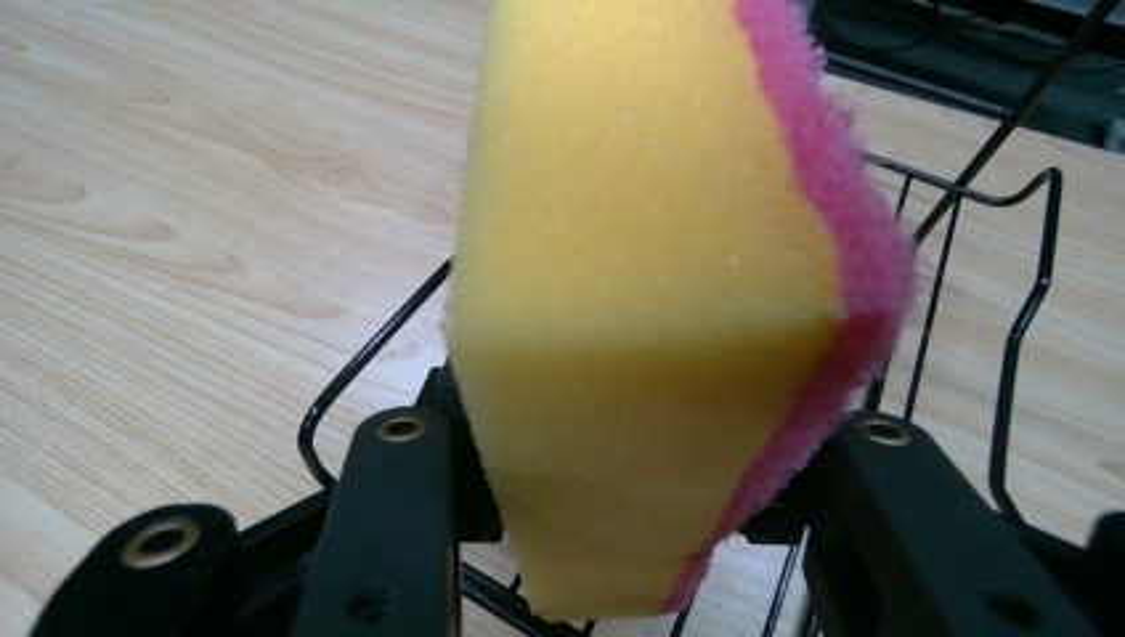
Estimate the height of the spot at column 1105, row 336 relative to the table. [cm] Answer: 0.0 cm
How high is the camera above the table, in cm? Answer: 17.4 cm
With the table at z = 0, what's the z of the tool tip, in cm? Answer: 7.6 cm
